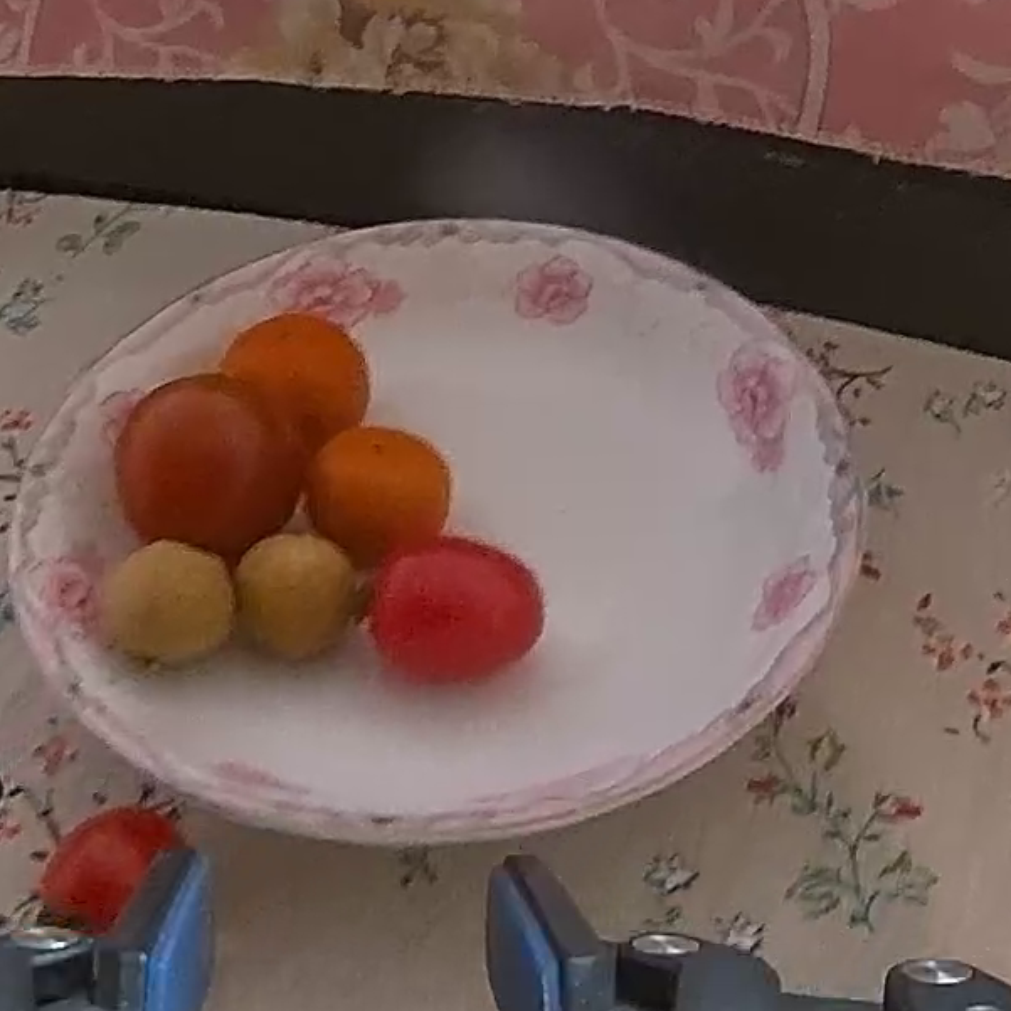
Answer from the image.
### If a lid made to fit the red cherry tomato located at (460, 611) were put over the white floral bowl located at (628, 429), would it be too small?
yes

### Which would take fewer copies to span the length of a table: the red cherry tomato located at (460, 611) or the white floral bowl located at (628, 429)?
the white floral bowl

